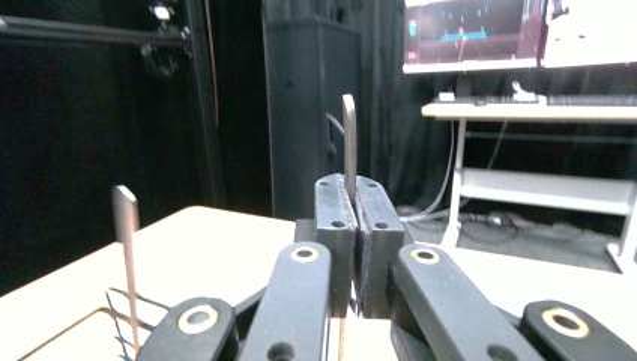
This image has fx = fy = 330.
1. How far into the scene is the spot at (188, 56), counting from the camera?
141 cm.
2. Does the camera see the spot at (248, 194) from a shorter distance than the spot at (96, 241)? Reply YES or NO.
NO.
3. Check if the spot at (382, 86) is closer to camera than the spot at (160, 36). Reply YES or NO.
NO.
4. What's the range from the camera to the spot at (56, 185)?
108 cm.
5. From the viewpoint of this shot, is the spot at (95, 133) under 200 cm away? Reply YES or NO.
YES.
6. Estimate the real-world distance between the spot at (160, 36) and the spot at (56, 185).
66 cm.
